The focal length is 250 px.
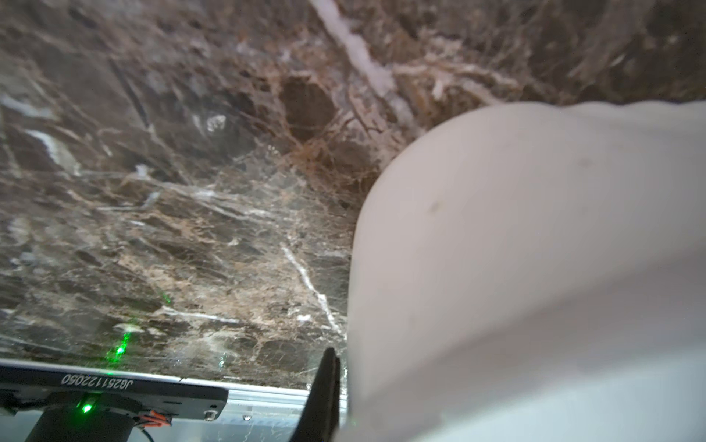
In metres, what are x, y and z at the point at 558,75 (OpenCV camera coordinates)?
(0.060, -0.038, 0.070)

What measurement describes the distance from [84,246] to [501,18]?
0.549ft

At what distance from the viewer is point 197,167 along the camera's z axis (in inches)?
3.31

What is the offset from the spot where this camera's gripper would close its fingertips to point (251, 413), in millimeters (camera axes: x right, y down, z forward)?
(-106, 153, 185)

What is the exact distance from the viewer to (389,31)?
62 mm

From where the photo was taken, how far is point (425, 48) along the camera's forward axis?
2.55 inches

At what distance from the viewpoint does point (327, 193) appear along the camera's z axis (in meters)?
0.093

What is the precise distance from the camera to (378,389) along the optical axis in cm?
6.4

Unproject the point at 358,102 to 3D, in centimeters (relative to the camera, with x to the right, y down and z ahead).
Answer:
(0.4, -3.2, 7.2)

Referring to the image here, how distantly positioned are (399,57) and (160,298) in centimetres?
15.4

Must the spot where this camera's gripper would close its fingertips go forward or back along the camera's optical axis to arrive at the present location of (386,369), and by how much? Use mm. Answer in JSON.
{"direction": "back", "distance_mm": 30}

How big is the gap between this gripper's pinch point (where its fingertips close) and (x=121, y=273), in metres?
0.113

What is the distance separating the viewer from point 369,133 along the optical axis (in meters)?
0.079

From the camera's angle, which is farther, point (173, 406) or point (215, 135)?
point (173, 406)

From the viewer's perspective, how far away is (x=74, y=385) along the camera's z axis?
0.619 feet

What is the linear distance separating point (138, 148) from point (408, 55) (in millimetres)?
86

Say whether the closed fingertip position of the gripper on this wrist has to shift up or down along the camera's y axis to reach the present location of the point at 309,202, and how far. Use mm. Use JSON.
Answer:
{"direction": "up", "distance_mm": 57}

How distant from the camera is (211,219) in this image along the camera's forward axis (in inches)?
3.90

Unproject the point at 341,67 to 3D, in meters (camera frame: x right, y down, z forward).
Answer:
(-0.001, -0.039, 0.067)

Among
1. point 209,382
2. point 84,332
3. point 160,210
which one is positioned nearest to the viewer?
point 160,210

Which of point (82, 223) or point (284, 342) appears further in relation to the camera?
point (284, 342)

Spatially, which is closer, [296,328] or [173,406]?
[296,328]

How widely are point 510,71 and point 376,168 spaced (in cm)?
4.5

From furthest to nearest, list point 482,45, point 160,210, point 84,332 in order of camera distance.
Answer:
point 84,332 → point 160,210 → point 482,45

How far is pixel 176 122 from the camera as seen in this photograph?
74 mm
